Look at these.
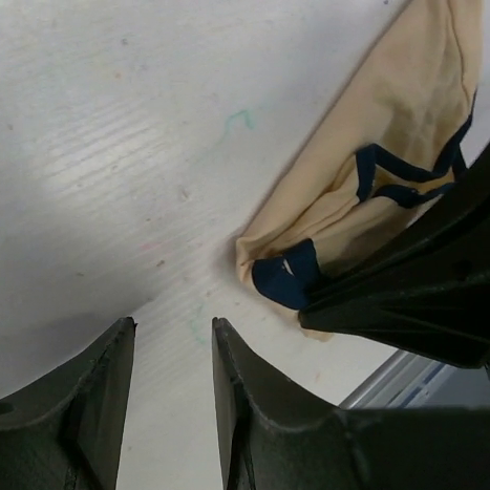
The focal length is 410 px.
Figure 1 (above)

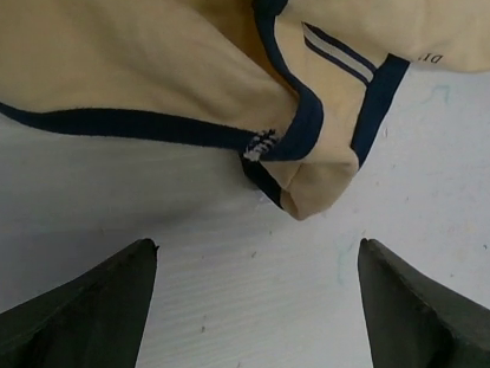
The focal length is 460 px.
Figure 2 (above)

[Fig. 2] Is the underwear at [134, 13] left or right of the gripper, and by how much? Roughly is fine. left 3cm
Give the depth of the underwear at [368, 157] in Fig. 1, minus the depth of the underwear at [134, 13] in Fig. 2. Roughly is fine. 8cm
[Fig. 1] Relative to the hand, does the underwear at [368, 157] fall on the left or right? right
